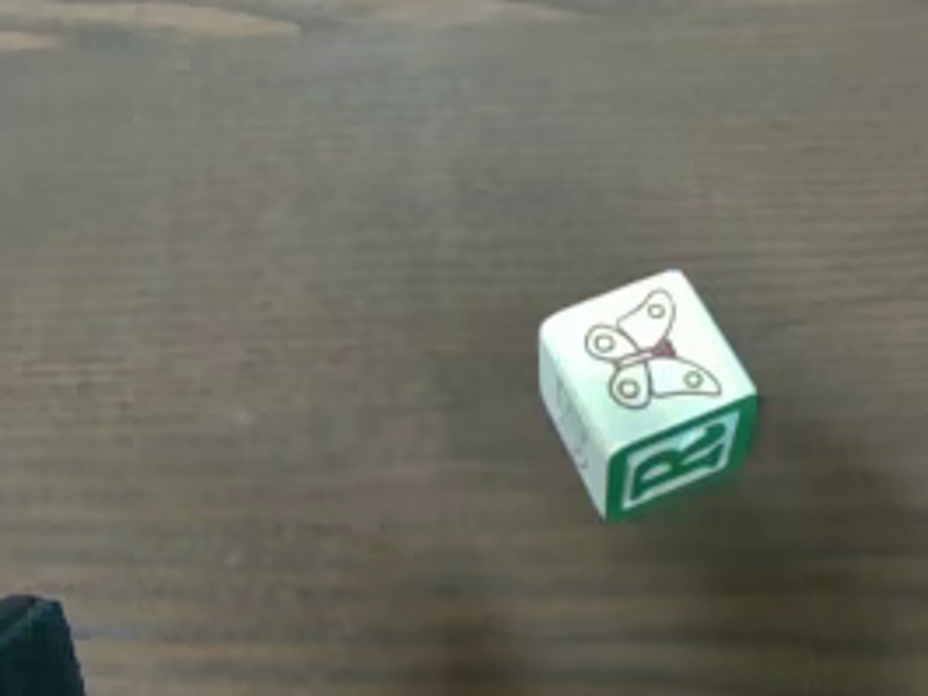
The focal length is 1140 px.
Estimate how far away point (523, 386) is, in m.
0.234
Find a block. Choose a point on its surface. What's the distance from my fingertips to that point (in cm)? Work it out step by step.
Where the fingertips would meet: pixel (577, 663), depth: about 9.5 cm
Block: pixel (646, 386), depth: about 19.9 cm
Ahead = object depth - fingertip depth = 19.9 - 9.5 = 10.4 cm
Right of the fingertips: about 1.1 cm
Down from the fingertips: about -1.2 cm
Distance = sqrt(ahead^2 + right^2 + down^2) = sqrt(10.4^2 + 1.1^2 + (-1.2)^2) = 10.5 cm
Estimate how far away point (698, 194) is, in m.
0.265
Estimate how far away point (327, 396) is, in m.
0.233
